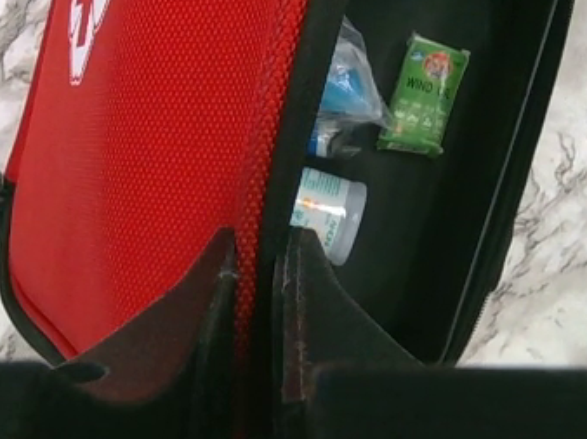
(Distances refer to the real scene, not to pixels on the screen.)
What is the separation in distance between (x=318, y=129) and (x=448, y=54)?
8.3cm

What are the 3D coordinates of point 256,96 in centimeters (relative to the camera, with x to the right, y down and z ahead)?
(-0.7, -2.4, 13.0)

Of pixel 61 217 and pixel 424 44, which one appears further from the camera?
pixel 424 44

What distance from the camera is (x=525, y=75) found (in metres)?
0.327

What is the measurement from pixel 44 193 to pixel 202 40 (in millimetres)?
113

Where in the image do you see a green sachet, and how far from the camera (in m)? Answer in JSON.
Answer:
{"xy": [424, 92], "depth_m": 0.362}

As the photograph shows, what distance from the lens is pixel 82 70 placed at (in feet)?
0.641

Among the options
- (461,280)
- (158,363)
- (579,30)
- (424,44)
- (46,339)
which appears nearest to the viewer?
(158,363)

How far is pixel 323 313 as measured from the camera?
0.097 meters

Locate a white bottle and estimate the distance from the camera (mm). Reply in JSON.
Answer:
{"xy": [330, 214], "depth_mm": 345}

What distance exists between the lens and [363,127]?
37.1cm

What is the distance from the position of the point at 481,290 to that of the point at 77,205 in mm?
197

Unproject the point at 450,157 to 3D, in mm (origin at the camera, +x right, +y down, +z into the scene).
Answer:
(87, -35, 373)

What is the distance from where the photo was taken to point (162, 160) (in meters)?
0.153

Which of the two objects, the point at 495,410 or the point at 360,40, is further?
the point at 360,40

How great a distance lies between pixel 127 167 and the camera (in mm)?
163

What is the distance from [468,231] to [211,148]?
0.224 metres

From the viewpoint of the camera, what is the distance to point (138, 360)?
8.1 centimetres

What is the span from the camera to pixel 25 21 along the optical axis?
0.391m
